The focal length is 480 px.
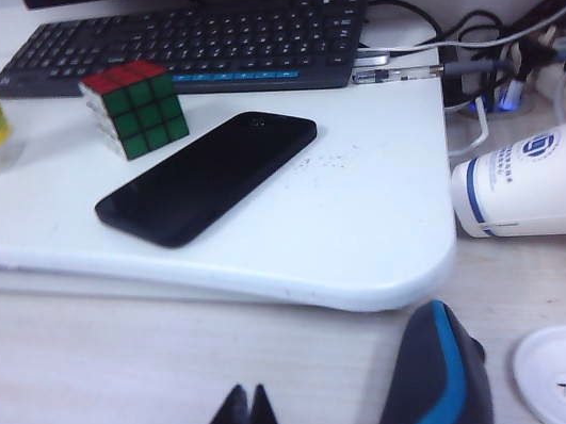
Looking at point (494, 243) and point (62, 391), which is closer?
point (62, 391)

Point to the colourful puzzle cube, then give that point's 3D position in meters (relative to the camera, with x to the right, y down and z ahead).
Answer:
(133, 106), at (-0.117, -0.083, 0.384)

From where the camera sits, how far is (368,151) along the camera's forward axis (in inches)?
13.69

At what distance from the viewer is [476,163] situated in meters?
0.316

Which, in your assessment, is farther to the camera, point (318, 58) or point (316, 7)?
point (316, 7)

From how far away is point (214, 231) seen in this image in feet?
0.987

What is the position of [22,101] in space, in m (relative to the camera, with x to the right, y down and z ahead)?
(-0.301, -0.128, 0.570)

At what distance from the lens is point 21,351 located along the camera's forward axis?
12.97 inches

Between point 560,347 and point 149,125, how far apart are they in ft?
1.068

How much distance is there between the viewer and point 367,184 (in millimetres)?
315

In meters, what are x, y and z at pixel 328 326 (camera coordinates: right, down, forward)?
(0.029, 0.071, 0.303)

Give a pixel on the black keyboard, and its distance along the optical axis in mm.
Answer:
(189, 42), 531 mm

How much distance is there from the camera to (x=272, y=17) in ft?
1.717

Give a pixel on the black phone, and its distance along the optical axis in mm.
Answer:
(207,176), 337 mm

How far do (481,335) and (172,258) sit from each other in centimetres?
18.5

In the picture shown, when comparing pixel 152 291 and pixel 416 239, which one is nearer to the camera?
pixel 416 239

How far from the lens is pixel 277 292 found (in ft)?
0.867

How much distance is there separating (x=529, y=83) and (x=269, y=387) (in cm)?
41.8

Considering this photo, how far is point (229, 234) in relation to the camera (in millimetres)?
296

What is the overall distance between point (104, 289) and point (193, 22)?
34.2cm
